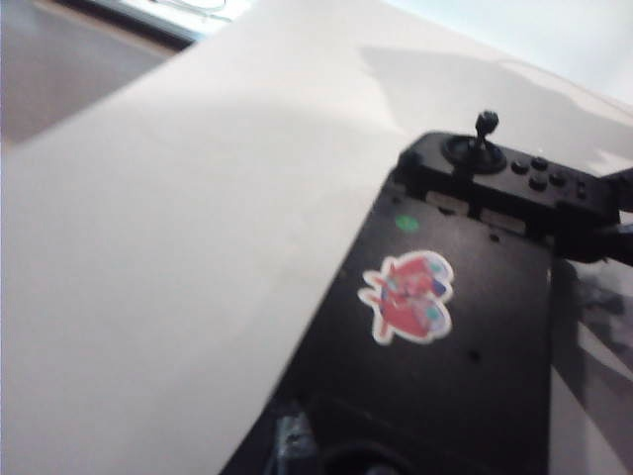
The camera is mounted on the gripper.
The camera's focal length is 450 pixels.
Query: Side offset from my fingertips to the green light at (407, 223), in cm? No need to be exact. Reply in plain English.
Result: The left/right gap between the gripper fingers and the green light at (407, 223) measures 5cm to the right.
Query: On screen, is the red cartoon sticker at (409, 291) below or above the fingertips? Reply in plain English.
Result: In the shot, the red cartoon sticker at (409, 291) is above the fingertips.
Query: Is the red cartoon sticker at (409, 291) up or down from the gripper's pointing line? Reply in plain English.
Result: To aim directly at the red cartoon sticker at (409, 291), the end effector must shift, in its own frame, down.
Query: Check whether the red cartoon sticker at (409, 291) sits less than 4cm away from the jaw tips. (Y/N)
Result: N
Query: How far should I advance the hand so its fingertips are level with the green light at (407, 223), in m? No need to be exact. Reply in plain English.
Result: The gripper's remaining advance to be level with the green light at (407, 223) is 0.11m.
